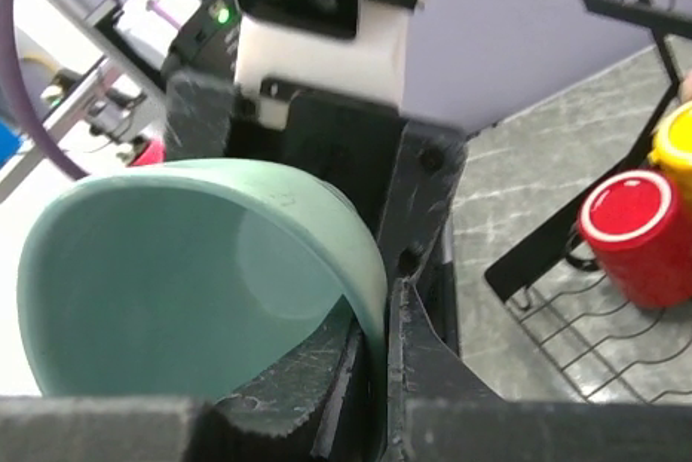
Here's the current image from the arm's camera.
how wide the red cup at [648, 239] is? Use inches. A grasp on the red cup at [648, 239] requires a jaw opening of about 3.1 inches.
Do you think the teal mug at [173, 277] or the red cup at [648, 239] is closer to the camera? For the teal mug at [173, 277] versus the red cup at [648, 239], closer to the camera is the teal mug.
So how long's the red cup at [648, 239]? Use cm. End to end, the red cup at [648, 239] spans about 11.6 centimetres.
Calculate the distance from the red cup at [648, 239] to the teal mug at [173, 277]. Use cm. The segment joining the red cup at [648, 239] and the teal mug at [173, 277] has a length of 38.0 centimetres.
